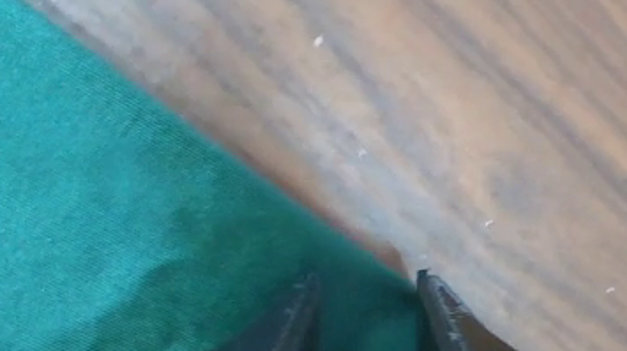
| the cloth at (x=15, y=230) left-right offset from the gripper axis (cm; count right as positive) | -6.9 |
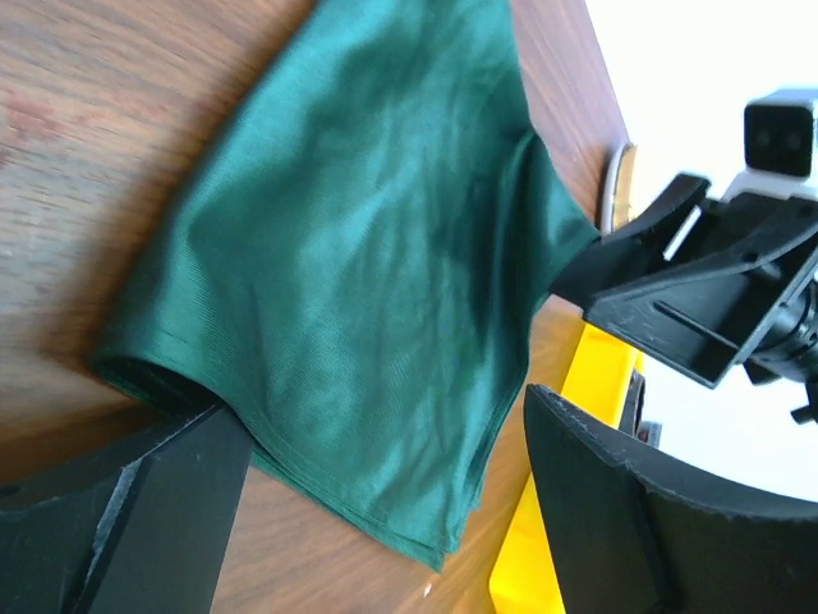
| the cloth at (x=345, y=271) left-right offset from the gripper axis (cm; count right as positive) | -1.9 |
